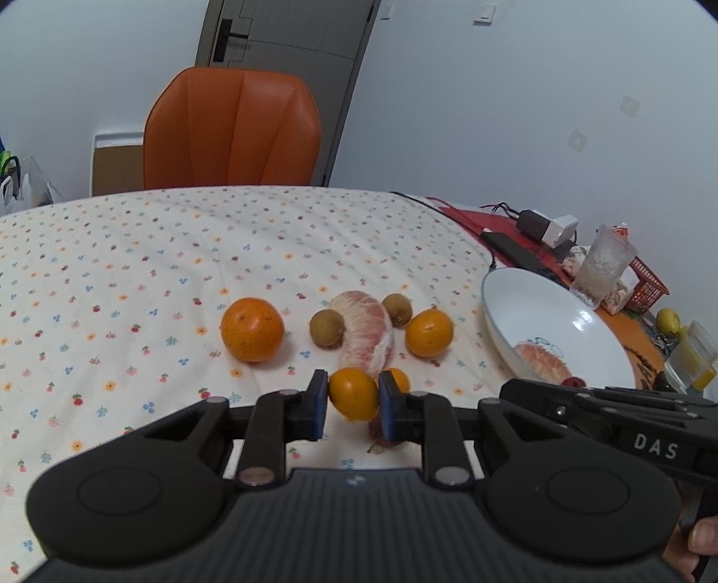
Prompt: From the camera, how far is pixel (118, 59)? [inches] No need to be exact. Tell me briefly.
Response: Measured from the camera, pixel (118, 59) is 38in away.

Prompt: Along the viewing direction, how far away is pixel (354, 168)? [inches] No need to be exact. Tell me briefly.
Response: From the lens, pixel (354, 168) is about 68in away.

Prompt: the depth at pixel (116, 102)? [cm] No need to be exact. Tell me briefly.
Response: Along the camera's viewing axis, pixel (116, 102) is 110cm out.

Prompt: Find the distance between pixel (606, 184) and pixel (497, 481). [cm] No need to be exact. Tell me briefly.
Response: Measured in 3D, the distance from pixel (606, 184) to pixel (497, 481) is 93cm.

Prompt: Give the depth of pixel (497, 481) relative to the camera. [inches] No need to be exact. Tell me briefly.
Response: The camera sees pixel (497, 481) at a depth of 2in.

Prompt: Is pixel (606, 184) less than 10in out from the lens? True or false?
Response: False

